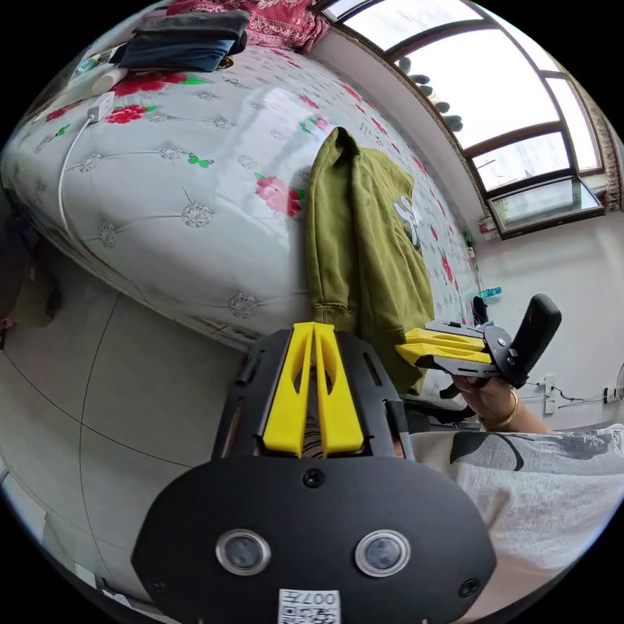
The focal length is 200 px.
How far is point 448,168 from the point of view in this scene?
1354 millimetres

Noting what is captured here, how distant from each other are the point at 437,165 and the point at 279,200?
2.073 metres

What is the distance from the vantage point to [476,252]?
190.3 centimetres

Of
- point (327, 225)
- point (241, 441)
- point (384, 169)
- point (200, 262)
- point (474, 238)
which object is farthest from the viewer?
point (474, 238)

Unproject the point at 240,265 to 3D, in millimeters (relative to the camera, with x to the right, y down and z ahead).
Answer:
(-85, -56, 225)

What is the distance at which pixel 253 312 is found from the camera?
0.244 metres

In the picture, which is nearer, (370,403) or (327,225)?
(370,403)

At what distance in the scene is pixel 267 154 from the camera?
0.934 ft

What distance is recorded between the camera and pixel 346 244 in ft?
0.987

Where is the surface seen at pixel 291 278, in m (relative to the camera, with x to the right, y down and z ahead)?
(-0.028, -0.045, 0.263)

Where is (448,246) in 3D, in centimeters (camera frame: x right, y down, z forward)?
(81.2, -40.8, 98.7)

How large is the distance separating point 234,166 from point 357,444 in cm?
34.7

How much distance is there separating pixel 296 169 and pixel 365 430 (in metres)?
0.405

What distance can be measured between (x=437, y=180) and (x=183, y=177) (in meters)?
2.212

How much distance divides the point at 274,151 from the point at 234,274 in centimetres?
26.3

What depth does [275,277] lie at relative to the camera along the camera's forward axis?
25.0cm

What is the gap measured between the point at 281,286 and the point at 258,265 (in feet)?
0.131

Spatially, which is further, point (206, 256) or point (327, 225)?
point (327, 225)

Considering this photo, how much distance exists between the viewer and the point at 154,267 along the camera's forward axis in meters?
0.189

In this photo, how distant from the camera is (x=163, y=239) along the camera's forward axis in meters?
0.176

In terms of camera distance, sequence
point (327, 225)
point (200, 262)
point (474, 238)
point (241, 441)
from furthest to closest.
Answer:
point (474, 238)
point (327, 225)
point (200, 262)
point (241, 441)

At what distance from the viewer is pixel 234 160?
9.50 inches

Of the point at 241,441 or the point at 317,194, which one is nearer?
the point at 241,441
